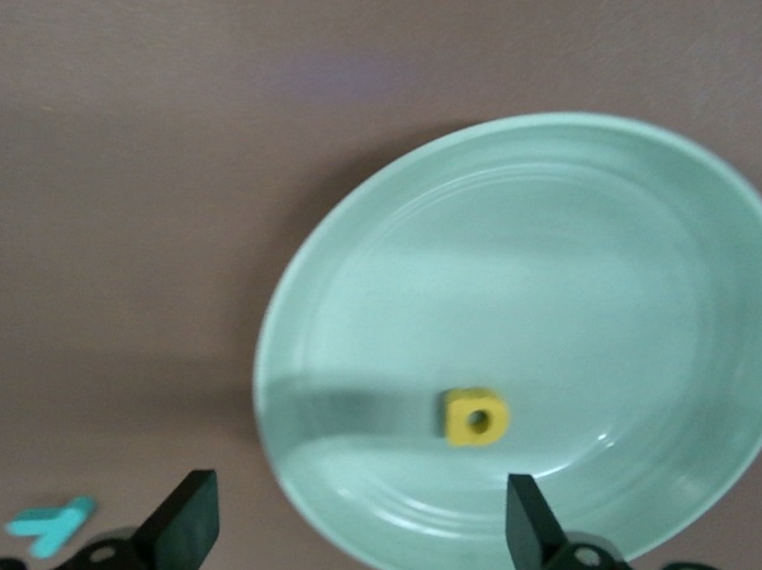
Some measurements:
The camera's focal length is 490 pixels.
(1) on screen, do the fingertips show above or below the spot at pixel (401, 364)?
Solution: Below.
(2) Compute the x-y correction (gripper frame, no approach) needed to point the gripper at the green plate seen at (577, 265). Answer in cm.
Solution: Right by 7.8 centimetres, up by 7.2 centimetres.
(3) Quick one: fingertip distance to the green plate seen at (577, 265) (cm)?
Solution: 11.0 centimetres.
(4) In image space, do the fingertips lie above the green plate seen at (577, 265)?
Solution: No.
